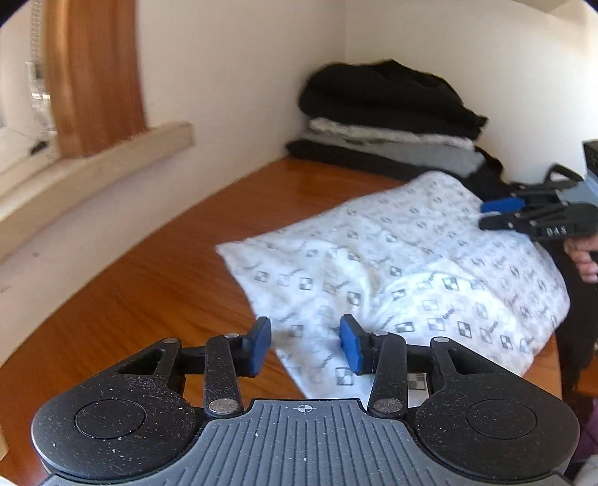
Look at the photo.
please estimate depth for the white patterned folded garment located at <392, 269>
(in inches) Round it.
The depth is 8 in.
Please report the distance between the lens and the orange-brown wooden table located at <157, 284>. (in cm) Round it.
Somewhere near 22 cm.
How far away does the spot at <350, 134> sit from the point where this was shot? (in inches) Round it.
Maybe 18 in.
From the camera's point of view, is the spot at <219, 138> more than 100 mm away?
Yes
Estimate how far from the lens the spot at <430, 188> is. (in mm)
The depth is 306 mm.
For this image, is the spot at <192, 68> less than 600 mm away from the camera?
Yes
